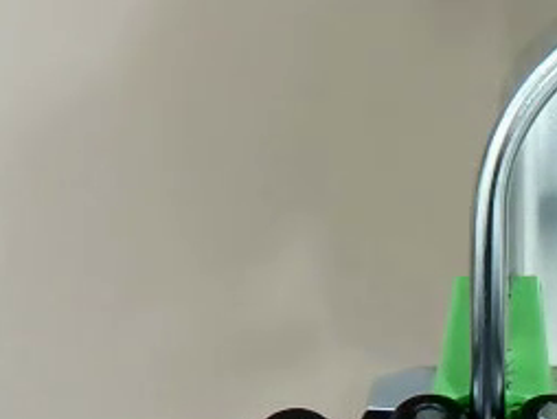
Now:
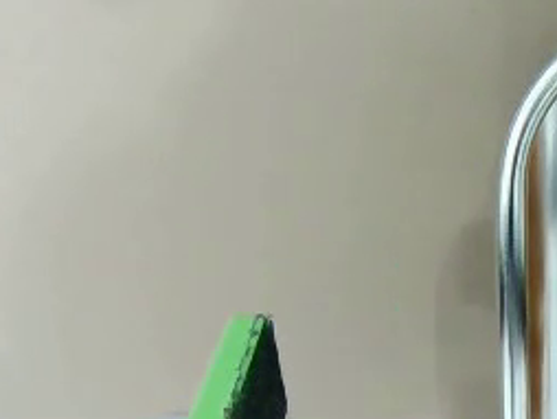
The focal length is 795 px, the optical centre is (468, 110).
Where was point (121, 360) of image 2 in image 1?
[189, 113]
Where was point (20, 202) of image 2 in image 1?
[135, 8]
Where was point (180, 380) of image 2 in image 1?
[227, 124]
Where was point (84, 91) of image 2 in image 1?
out of view
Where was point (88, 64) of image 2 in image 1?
out of view
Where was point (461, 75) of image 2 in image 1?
out of view
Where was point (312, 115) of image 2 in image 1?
out of view
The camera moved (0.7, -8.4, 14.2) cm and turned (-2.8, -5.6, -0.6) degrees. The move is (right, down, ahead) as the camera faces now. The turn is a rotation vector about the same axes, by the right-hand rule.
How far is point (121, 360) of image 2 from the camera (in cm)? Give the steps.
Match in image 1: (189, 113)
Lens distortion: too large to triangulate
Depth ~ 19.5 cm
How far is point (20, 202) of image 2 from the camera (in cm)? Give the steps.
Match in image 1: (135, 8)
Lens distortion: too large to triangulate
Depth ~ 18.3 cm
